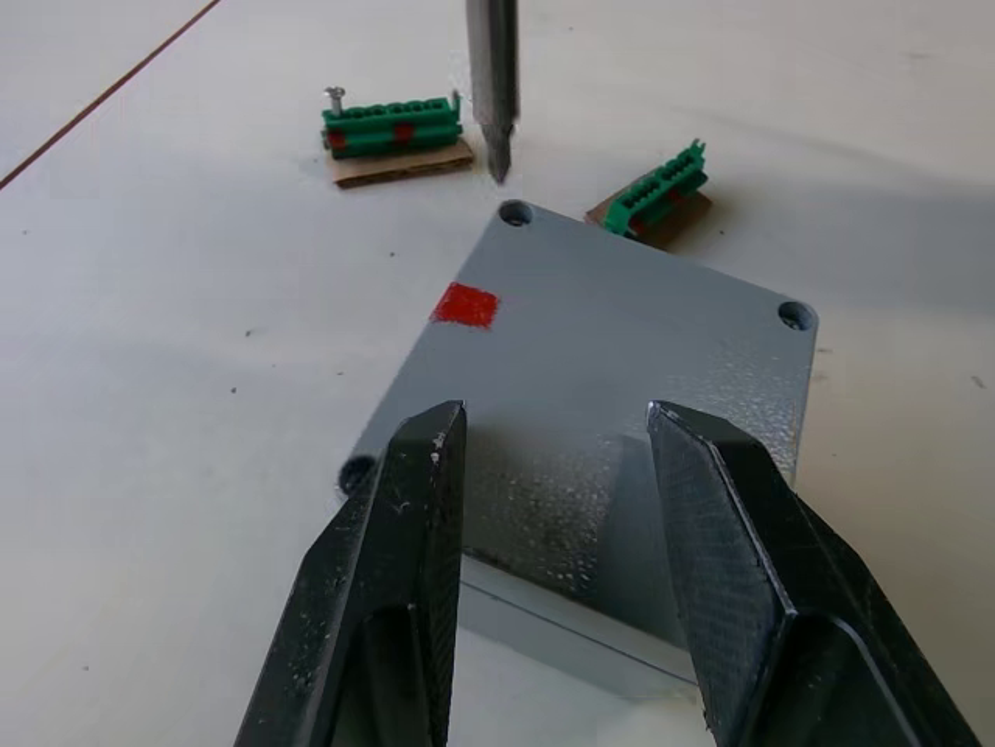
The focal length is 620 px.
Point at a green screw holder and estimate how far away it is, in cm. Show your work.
Location: (658, 193)
Endpoints: (647, 176), (673, 211)
Size in pixels = √((673 - 647)² + (211 - 176)²) = 44 px
Physical size ≈ 1.5 cm
Distance from the camera = focal length · physical size / size in pixels = 620 · 1.5 / 44 = 21.1 cm
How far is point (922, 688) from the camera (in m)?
0.053
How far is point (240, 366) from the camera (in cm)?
17.0
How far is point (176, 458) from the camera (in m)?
0.154
